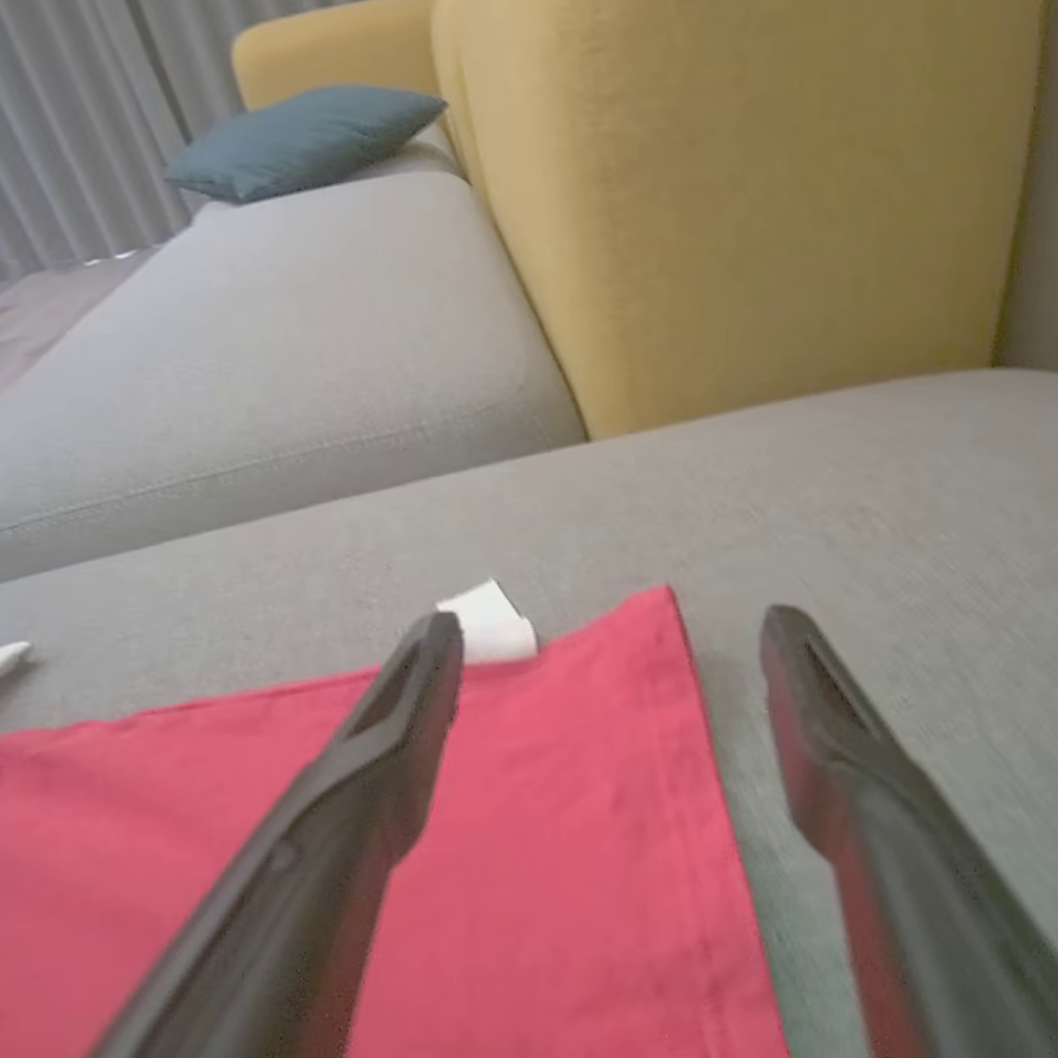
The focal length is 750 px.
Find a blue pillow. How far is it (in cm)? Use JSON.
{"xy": [279, 152], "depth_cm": 139.0}
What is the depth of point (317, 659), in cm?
28.1
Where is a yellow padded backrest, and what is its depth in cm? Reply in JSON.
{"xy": [743, 132], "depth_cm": 42.7}
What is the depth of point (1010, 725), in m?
0.219
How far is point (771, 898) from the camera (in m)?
0.188
